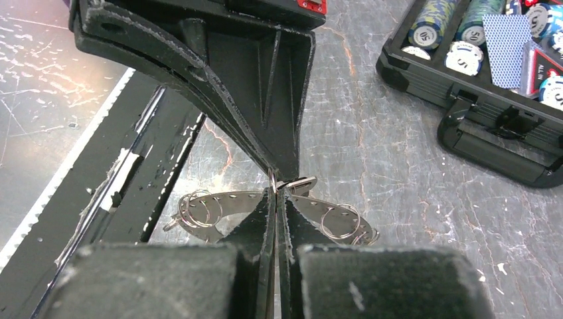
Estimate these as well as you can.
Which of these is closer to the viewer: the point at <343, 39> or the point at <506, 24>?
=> point at <506, 24>
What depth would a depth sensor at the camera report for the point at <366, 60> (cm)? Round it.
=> 40
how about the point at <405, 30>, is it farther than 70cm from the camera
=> no
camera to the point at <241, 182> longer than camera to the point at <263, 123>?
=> yes
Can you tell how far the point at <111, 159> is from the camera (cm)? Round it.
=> 33
